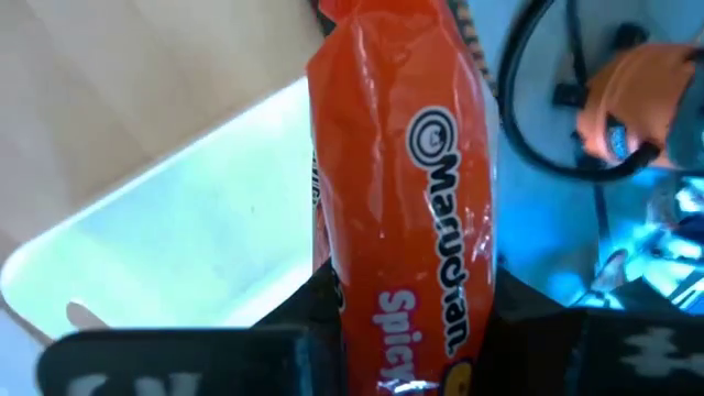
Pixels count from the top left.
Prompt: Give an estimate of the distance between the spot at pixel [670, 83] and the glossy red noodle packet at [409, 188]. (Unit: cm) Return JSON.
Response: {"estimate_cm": 160}

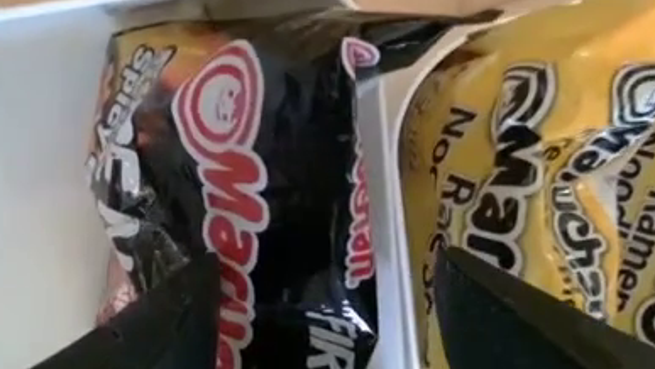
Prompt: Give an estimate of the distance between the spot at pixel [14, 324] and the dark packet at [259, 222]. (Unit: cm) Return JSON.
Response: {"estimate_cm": 13}

